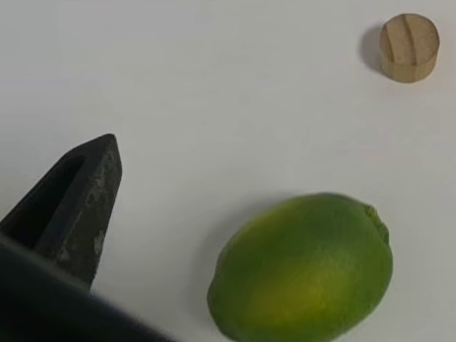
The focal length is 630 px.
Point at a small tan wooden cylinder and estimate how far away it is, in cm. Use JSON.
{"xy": [406, 36], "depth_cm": 33.1}
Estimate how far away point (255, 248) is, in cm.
26.5
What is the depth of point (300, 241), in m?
0.260
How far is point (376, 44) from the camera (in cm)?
35.4
